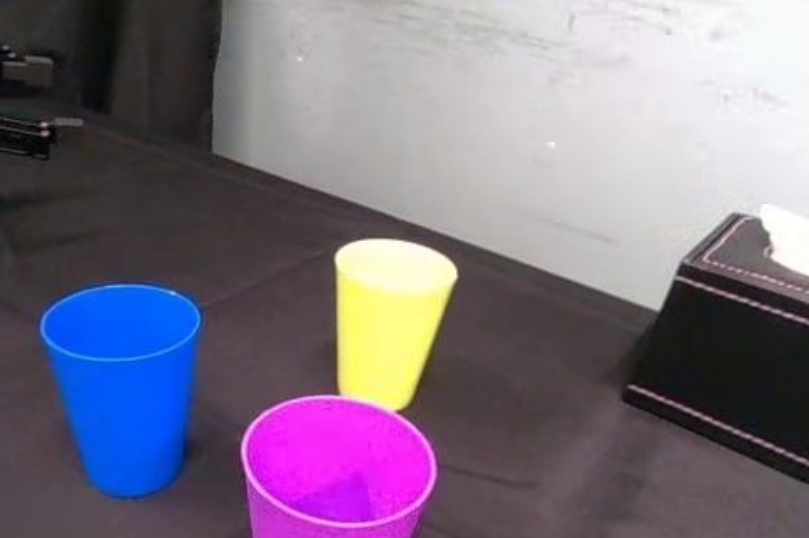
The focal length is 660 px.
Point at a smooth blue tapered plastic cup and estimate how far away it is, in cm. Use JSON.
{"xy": [119, 340], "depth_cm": 30.7}
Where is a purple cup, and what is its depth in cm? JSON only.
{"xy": [341, 473], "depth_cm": 25.6}
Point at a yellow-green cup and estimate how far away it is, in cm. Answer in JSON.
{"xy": [371, 343], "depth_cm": 34.2}
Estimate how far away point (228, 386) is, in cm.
38.0
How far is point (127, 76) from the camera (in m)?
0.960
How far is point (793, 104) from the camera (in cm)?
60.9
